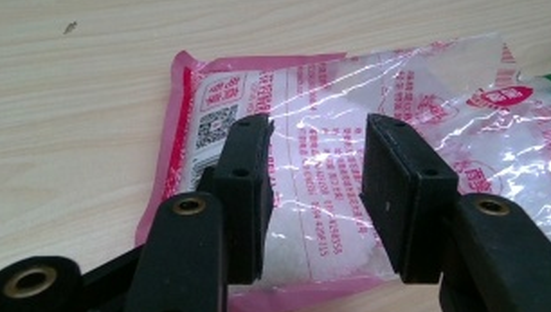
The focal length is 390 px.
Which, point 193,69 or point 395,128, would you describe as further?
point 193,69

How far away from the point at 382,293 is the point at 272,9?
232 mm

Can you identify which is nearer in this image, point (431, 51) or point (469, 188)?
point (469, 188)

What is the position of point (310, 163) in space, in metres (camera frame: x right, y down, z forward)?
(0.015, 0.003, 0.170)

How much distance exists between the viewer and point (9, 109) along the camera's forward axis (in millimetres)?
228

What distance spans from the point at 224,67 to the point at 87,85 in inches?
3.36

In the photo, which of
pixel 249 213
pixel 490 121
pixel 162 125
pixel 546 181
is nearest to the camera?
pixel 249 213

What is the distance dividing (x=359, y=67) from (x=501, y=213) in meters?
0.125

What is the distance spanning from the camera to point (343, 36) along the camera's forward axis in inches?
11.60

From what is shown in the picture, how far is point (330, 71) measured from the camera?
0.605 ft

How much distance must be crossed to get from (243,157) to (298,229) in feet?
0.241

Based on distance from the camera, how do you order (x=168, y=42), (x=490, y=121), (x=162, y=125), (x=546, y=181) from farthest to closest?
(x=168, y=42)
(x=162, y=125)
(x=490, y=121)
(x=546, y=181)

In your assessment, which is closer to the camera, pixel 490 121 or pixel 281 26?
pixel 490 121

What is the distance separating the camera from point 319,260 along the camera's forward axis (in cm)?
14.9

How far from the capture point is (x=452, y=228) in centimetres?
7.4

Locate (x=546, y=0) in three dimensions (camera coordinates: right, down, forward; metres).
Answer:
(0.258, -0.147, 0.356)

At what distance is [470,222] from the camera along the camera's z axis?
0.068 m

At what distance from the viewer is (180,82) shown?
9.19 inches

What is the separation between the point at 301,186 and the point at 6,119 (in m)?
0.176

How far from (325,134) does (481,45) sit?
89 mm

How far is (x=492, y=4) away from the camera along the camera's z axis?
1.127ft

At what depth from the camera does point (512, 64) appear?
18.9 centimetres

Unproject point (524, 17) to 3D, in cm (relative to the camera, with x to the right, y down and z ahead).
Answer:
(22.1, -12.3, 33.3)
